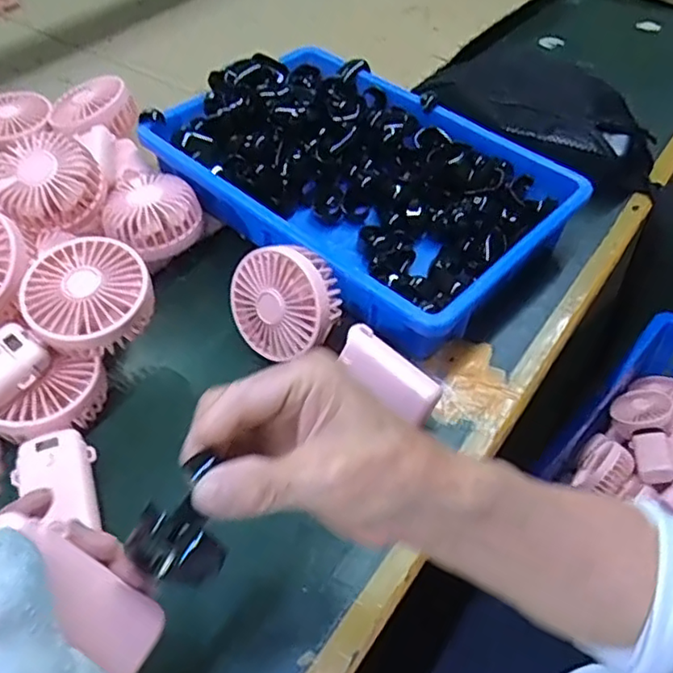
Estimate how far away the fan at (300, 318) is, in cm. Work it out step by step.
Opposite edges: (254, 250), (418, 426)
True span ≈ 18.7 cm
Apparent span = √((418 - 254)² + (426 - 250)²) = 241 px
Focal length ≈ 610 px
Distance from the camera = focal length × true span / apparent span = 610 × 18.7 / 241 = 47.3 cm
